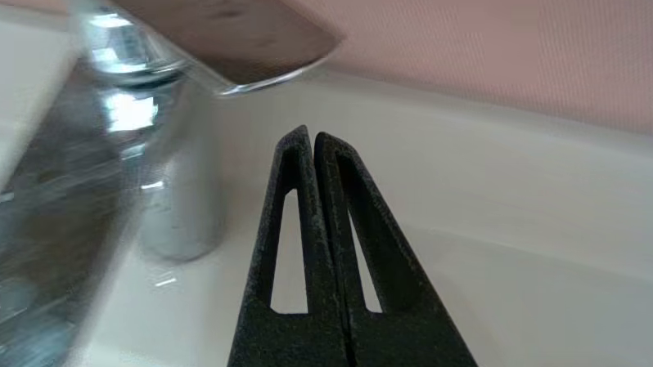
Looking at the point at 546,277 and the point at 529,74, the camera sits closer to the point at 529,74.
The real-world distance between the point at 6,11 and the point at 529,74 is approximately 10.1 inches.
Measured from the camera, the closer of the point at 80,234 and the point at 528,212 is the point at 80,234.
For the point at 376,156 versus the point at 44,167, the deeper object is the point at 376,156.
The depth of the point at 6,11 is 10.1 inches.
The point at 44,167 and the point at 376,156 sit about 6.2 inches from each other.
